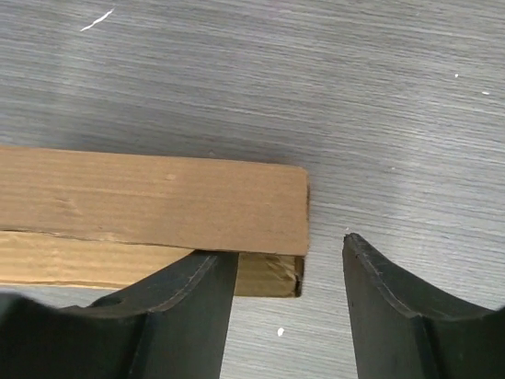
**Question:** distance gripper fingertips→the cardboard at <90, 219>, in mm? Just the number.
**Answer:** 75

